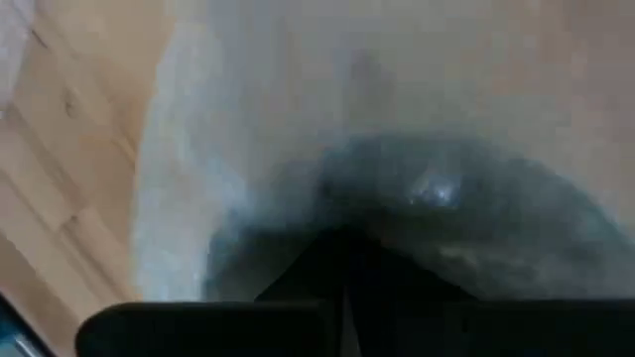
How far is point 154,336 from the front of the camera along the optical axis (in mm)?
35

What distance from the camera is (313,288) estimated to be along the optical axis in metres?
0.061

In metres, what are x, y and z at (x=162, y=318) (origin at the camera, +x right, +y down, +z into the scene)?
(-0.016, 0.015, 0.034)

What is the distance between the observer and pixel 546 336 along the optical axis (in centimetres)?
3.5

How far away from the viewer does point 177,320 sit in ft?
0.112

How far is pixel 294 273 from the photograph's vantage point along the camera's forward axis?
6.7 cm

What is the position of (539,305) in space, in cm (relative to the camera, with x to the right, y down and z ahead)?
(2.5, 1.4, 3.5)

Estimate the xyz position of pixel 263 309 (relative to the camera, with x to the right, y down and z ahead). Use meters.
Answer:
(-0.005, 0.014, 0.034)

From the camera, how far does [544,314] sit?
0.113ft

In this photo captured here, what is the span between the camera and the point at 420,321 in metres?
0.051

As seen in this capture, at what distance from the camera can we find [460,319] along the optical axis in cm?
3.8

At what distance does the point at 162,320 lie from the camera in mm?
34
